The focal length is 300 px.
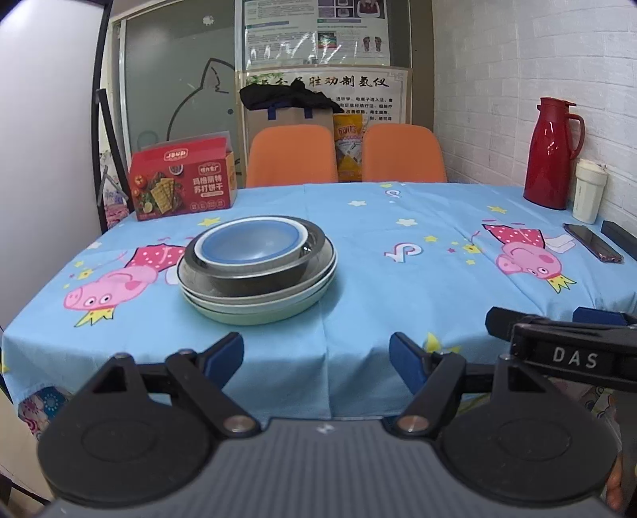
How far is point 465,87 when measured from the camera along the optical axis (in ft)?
3.489

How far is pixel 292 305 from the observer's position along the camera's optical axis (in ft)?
0.877

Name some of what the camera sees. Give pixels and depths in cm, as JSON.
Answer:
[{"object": "red cracker box", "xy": [181, 181], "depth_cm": 54.7}, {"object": "steel bowl", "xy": [255, 279], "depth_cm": 24.4}, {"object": "blue bowl", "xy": [251, 243], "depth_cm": 31.8}, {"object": "table", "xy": [398, 295], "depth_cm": 30.7}]

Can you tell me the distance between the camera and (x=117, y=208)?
1525 millimetres

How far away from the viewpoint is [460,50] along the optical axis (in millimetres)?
1008

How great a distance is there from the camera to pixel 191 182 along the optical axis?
1.814 ft

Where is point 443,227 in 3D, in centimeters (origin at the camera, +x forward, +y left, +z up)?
(47.5, -19.4, 6.4)

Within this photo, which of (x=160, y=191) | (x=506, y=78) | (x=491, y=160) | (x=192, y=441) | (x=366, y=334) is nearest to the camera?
(x=192, y=441)

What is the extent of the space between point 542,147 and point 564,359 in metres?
0.760

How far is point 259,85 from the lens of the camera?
1278 mm

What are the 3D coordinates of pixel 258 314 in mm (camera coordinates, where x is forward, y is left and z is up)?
(258, 63, -43)

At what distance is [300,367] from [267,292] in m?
0.070

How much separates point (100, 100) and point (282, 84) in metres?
1.045

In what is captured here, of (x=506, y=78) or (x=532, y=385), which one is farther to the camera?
(x=506, y=78)

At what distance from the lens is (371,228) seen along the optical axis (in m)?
0.476

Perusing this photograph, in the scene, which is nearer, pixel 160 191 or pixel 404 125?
pixel 160 191

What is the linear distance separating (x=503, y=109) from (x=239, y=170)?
1397 millimetres

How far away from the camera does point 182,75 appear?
50.90 inches
